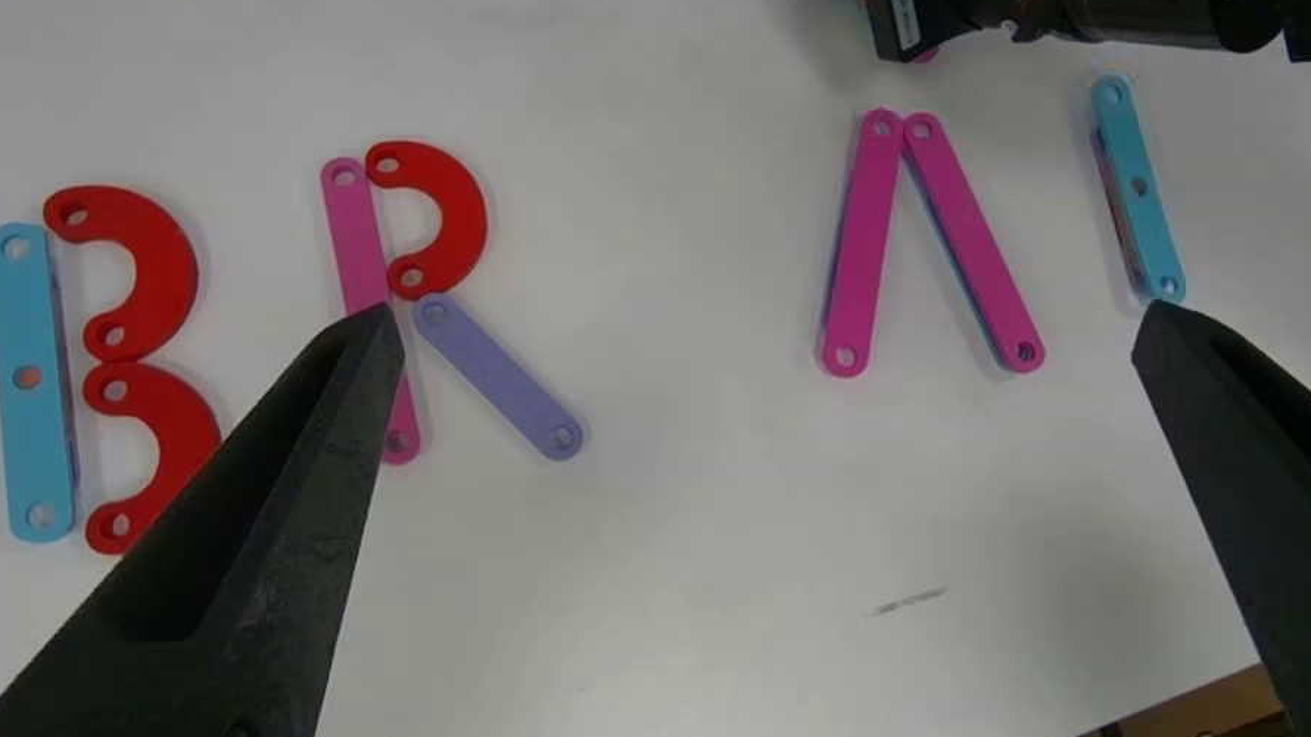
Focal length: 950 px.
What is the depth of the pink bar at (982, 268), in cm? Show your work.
Real size ≈ 13.3 cm
Edges: (911, 114), (1029, 370)
Size in the image = √((1029 - 911)² + (370 - 114)²) = 282 px
Depth = focal length · real size / size in the image = 950 · 13.3 / 282 = 44.8 cm
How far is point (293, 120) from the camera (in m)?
0.398
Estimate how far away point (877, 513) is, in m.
0.405
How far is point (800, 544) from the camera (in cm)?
39.5
